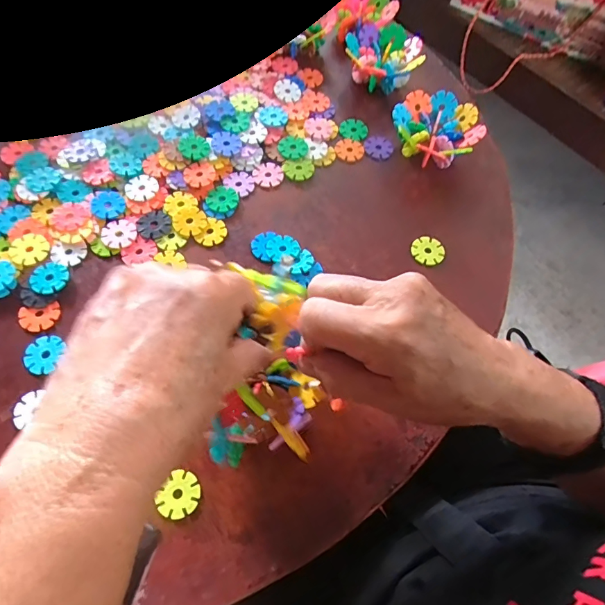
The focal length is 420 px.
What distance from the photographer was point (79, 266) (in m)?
0.38

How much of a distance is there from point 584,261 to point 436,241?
2.431ft

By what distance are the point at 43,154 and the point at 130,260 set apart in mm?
161

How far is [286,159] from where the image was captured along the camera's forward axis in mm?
445

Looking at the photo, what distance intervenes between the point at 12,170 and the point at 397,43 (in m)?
0.44

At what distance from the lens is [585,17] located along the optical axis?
0.81 metres

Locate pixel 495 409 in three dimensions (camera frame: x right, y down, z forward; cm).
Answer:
(9.4, 5.2, 20.7)

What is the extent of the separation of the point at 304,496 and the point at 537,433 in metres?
0.17

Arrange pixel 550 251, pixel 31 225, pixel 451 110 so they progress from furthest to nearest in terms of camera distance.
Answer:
1. pixel 550 251
2. pixel 451 110
3. pixel 31 225

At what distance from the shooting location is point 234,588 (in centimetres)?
28.1

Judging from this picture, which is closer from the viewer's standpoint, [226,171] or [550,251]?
[226,171]

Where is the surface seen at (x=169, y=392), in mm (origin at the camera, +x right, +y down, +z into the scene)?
(-47, 32, 151)

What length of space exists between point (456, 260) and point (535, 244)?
0.78 m

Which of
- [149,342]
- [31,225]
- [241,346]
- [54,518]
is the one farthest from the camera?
[31,225]

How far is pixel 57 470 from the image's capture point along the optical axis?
0.13 m

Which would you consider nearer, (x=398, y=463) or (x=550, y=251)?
(x=398, y=463)

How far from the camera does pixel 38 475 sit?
132 mm

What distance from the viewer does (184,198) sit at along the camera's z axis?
1.363 feet

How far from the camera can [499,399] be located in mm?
207

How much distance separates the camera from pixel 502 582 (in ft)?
0.74

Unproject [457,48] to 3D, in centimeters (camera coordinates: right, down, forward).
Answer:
(33.2, -54.2, 90.7)

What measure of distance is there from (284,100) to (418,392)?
398 millimetres

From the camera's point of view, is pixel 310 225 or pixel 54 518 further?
pixel 310 225
